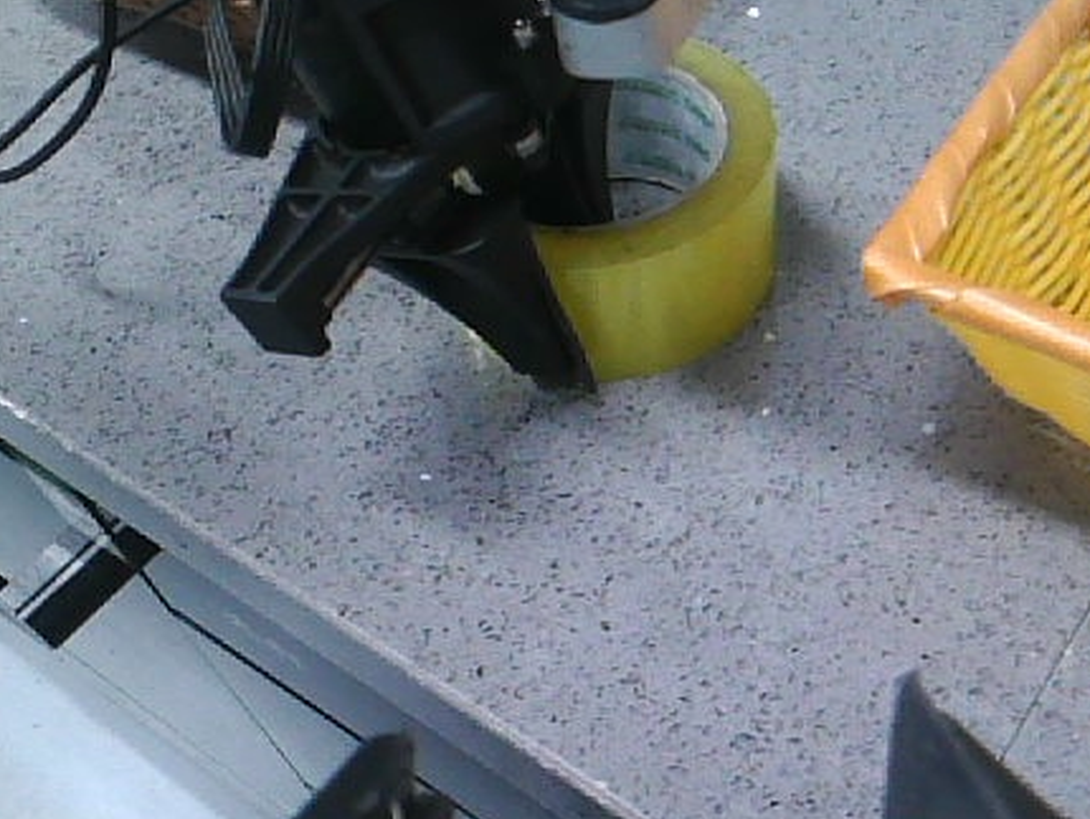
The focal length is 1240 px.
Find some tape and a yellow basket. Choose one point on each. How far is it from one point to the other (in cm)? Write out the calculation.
Tape: pixel (667, 282), depth ≈ 35.2 cm
Yellow basket: pixel (1083, 232), depth ≈ 35.7 cm
Difference in the image plane ≈ 11.9 cm
Depth difference = 35.7 - 35.2 = 0.5 cm
Straight-line distance = sqrt(difference in the image plane^2 + depth difference^2) = sqrt(11.9^2 + 0.5^2) = 11.9 cm
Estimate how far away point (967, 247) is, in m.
0.31
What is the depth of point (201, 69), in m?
0.50
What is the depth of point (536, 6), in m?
0.28
